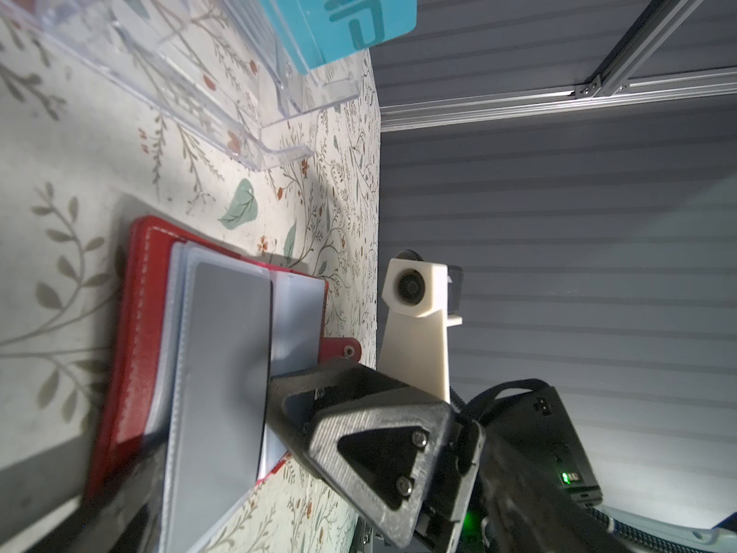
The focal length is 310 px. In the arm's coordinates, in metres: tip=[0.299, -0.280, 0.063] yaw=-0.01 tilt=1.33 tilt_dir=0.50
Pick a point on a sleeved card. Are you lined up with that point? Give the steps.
Sleeved card: pixel (225, 373)
Where the gripper would land if lowered vertically: (200, 439)
Error right in the image ≈ 0.012 m
Error up in the image ≈ 0.017 m
Image right, in the arm's axes = (cos(yaw), sin(yaw)) = (cos(-0.01), sin(-0.01)) = (1.000, -0.010)
Image up, in the arm's axes = (-sin(yaw), cos(yaw)) = (0.010, 1.000)
Move = error right * image right + error up * image up = 0.012 * (1.000, -0.010) + 0.017 * (0.010, 1.000) = (0.012, 0.017) m
Target = tip + move = (0.299, -0.280) + (0.012, 0.017) = (0.311, -0.263) m
Distance to move = sqrt(0.012^2 + 0.017^2) = 0.021 m
Lined up (within 0.02 m)? 0.021 >= 0.02, so no
